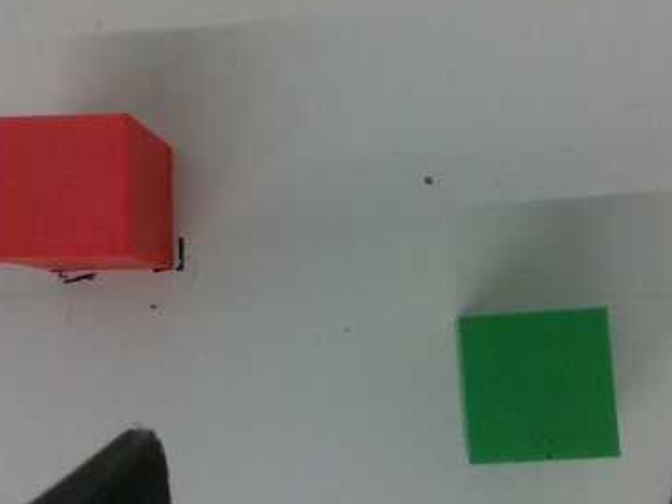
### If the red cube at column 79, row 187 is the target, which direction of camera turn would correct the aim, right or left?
Left

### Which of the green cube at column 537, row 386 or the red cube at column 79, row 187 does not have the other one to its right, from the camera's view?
The green cube

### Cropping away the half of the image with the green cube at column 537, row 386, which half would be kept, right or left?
Left

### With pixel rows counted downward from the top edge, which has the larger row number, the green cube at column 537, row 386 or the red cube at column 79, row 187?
The green cube

